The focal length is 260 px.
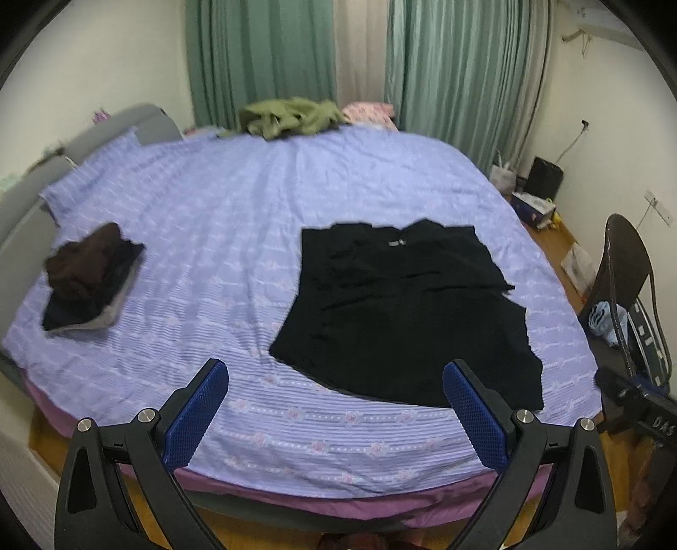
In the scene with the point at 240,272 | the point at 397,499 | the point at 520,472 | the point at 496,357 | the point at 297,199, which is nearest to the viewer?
the point at 520,472

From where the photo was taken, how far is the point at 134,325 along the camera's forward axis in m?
0.440

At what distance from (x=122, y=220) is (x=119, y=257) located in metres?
0.320

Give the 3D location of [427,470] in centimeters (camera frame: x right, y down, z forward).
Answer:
(14.1, 28.4, 31.3)

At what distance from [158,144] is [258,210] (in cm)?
92.0

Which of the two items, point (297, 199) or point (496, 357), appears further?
point (297, 199)

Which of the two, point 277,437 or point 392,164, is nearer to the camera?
point 277,437

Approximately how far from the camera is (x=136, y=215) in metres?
0.680

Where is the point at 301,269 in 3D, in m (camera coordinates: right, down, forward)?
(-0.072, -0.038, 0.535)

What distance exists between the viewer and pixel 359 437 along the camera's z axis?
0.334m

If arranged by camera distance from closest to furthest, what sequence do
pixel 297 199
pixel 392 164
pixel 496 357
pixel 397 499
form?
pixel 397 499 < pixel 496 357 < pixel 297 199 < pixel 392 164

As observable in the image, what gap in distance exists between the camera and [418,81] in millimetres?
1582

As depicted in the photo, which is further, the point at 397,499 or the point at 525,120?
the point at 525,120

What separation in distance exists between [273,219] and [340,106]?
188.4 cm

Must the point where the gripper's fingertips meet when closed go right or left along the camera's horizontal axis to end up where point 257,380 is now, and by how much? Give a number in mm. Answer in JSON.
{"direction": "left", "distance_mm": 127}

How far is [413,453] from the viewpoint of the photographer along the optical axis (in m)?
0.323

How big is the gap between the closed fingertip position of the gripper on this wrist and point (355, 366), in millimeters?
287

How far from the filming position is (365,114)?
64.30 inches

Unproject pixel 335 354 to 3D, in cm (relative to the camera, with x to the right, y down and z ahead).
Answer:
(-0.2, 10.8, 41.4)

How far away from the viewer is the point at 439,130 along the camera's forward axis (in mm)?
1902

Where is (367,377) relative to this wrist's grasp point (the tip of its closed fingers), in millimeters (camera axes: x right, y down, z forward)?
(48, 105, 260)

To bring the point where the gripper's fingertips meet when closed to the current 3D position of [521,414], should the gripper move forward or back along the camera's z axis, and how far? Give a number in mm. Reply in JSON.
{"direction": "back", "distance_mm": 67}

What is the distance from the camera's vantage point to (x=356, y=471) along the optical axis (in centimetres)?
31.0

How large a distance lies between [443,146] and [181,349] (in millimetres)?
1623

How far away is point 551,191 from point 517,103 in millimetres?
935

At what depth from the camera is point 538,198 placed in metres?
1.762

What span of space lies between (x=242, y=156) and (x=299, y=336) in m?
0.955
